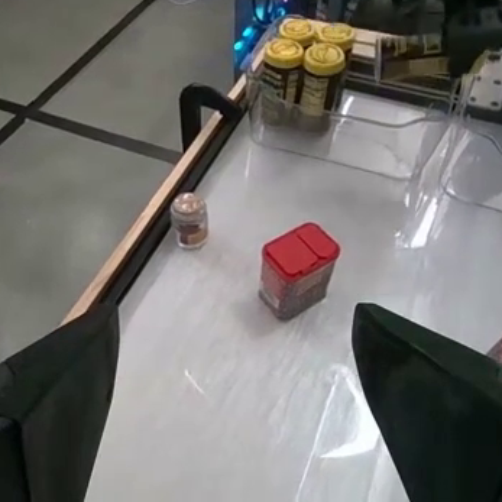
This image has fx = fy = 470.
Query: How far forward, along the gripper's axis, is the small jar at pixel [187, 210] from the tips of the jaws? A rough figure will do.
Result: Roughly 16 inches.
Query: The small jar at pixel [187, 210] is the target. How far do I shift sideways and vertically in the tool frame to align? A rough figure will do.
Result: 1 inch to the left, then 3 inches down.
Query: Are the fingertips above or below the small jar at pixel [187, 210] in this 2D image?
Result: In the 2D image, the fingertips are below the small jar at pixel [187, 210].
